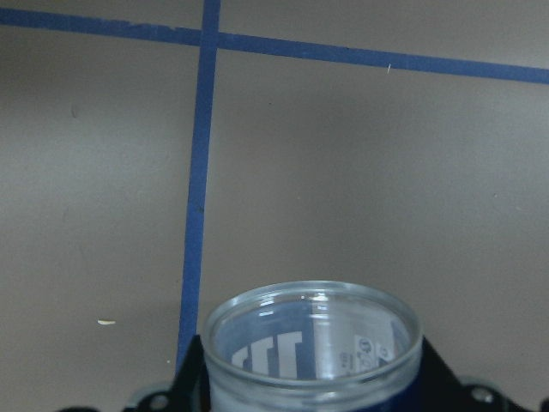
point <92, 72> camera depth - 9.0 inches
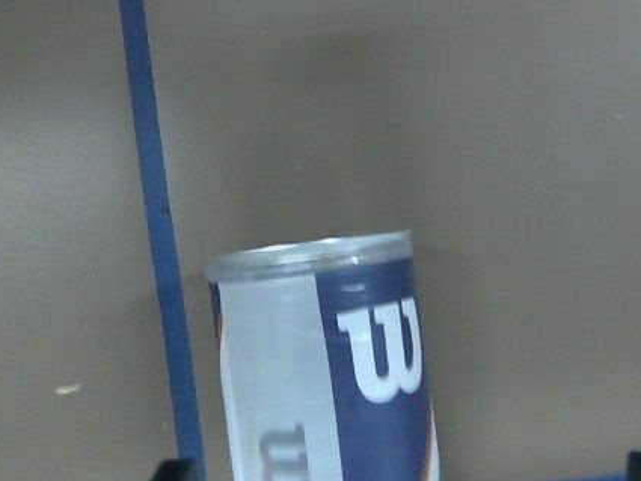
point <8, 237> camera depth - 11.4 inches
